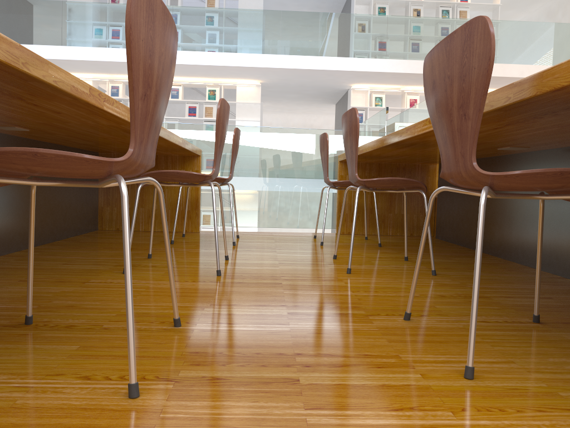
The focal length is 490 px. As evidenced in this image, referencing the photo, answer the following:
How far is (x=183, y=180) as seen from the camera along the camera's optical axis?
196 centimetres

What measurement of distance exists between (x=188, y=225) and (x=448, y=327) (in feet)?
8.47

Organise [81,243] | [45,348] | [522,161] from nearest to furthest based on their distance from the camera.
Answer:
[45,348] < [522,161] < [81,243]

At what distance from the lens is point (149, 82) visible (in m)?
0.92

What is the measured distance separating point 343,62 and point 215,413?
8154 millimetres

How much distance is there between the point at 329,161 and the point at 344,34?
17.5 ft

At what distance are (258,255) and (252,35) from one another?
6675 millimetres

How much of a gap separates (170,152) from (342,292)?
2033 millimetres

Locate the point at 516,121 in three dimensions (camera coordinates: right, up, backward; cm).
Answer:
(66, 26, -141)

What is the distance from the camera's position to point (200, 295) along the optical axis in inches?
62.0

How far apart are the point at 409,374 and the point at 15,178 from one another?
84 centimetres

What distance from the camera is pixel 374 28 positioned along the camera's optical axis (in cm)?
842

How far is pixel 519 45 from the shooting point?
8.54 meters

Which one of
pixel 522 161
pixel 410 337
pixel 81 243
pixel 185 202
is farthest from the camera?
pixel 185 202

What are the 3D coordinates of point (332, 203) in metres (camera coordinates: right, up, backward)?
(0.37, 0.08, -3.84)

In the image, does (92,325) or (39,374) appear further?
(92,325)

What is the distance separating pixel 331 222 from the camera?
385cm

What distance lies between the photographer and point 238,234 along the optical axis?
329 cm

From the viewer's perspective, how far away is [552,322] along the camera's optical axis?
136cm

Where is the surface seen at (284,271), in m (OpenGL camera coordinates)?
(0.00, -0.24, -2.07)

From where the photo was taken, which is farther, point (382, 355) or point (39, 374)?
point (382, 355)

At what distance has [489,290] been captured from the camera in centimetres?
178

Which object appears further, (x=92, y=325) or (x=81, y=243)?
(x=81, y=243)
